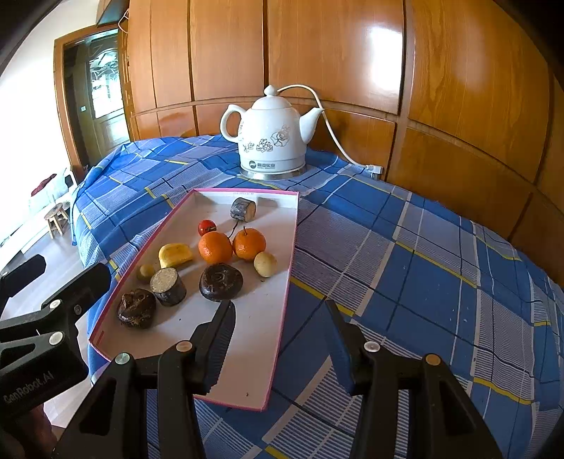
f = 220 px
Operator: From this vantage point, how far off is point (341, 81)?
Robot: Roughly 15.5 in.
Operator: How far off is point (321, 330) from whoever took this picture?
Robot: Roughly 7.9 in.
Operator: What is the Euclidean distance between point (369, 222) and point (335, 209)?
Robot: Roughly 2.5 in.
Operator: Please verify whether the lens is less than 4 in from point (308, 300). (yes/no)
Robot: No.
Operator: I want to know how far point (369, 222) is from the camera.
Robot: Roughly 13.1 in.
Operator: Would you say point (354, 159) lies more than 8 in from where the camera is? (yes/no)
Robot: Yes.
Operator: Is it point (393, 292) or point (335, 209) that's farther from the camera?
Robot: Point (335, 209).
